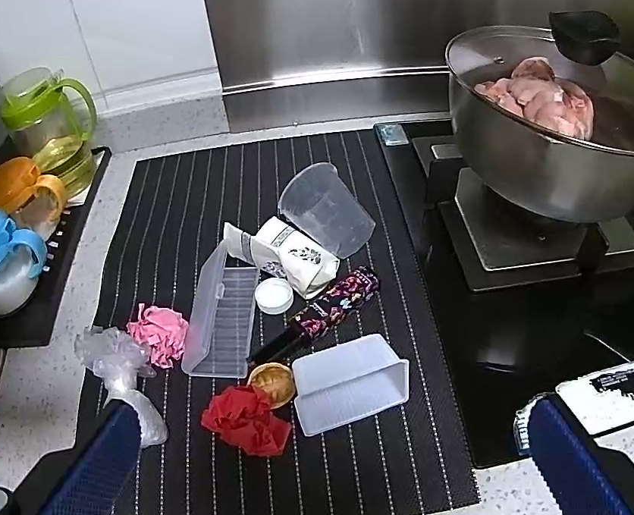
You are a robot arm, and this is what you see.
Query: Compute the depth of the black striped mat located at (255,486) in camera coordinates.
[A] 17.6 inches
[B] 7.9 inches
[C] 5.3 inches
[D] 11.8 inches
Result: D
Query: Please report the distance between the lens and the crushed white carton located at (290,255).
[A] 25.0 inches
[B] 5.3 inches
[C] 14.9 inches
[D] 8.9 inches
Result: C
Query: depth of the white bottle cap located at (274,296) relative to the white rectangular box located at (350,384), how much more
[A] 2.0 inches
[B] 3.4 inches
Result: B
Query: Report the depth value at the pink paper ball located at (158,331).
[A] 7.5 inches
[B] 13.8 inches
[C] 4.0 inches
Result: B
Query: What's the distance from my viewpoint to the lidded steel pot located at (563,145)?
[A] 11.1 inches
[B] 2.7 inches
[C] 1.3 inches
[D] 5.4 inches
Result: A
